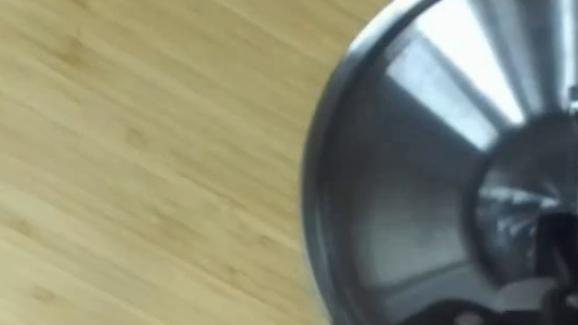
What's the distance from my viewpoint to the surface at (194, 18)? -> 0.344 meters
Between the surface at (563, 137) and the surface at (391, 189), how far is it? -> 0.042 meters
Give the pixel coordinates of the lid. -> (548, 141)
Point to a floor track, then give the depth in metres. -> not in view
